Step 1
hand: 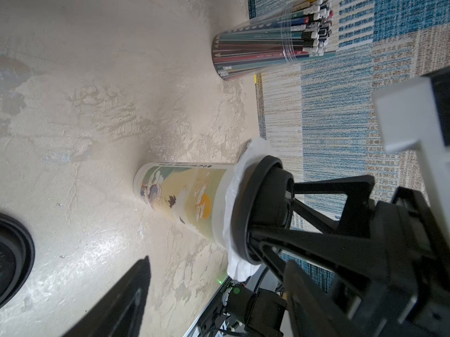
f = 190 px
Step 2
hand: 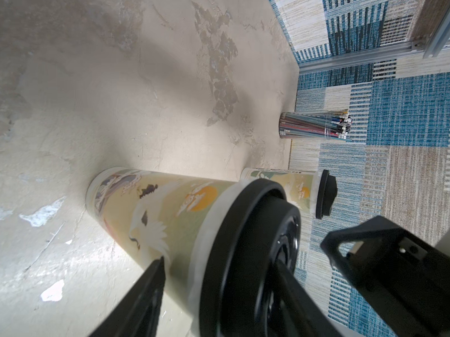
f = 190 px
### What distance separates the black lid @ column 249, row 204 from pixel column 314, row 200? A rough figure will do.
32cm

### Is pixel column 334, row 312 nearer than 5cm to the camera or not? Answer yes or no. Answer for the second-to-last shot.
no

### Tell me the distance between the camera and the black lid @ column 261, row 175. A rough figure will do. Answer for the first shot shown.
15cm

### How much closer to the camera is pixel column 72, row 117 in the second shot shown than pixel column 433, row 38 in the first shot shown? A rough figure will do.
19cm

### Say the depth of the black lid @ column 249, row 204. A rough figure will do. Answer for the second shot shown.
8cm

